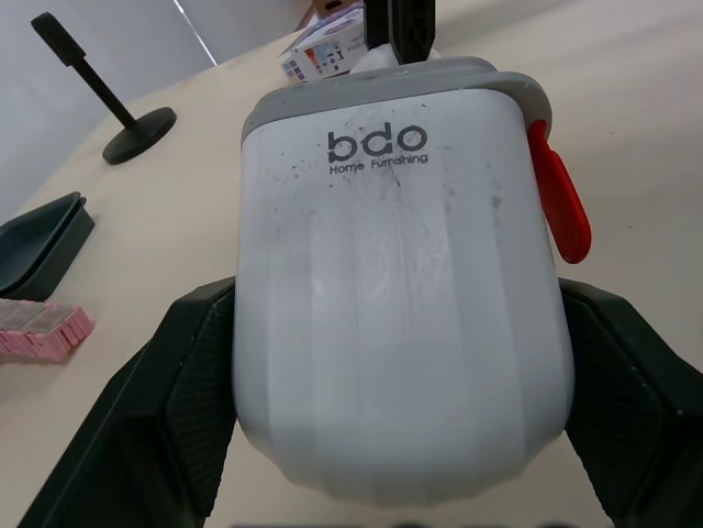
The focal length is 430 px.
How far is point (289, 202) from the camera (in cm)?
8.1
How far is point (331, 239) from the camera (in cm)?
7.5
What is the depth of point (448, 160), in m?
0.077
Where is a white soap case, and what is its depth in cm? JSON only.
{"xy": [398, 242], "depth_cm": 7.2}
